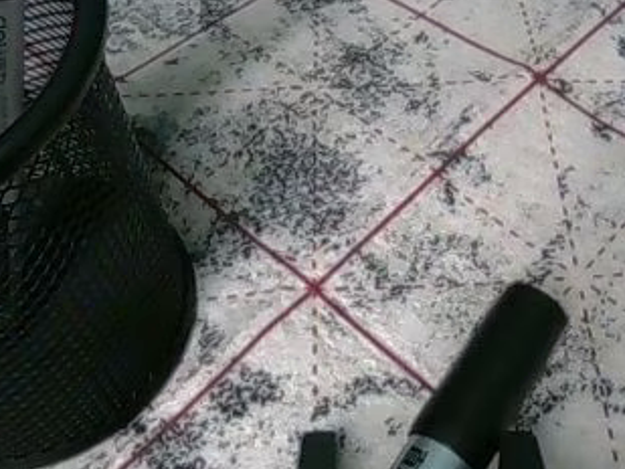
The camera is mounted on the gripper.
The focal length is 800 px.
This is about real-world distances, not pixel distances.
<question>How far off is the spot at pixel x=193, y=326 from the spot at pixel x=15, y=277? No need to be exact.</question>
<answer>approximately 7cm</answer>
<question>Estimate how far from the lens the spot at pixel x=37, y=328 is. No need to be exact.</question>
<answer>approximately 16cm</answer>
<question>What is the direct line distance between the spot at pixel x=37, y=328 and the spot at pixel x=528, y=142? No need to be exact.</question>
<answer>approximately 15cm</answer>
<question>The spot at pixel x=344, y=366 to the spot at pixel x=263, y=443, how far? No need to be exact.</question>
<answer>approximately 3cm</answer>
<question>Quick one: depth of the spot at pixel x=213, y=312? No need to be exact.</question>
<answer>approximately 21cm</answer>
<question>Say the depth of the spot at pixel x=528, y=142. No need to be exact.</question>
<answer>approximately 23cm</answer>
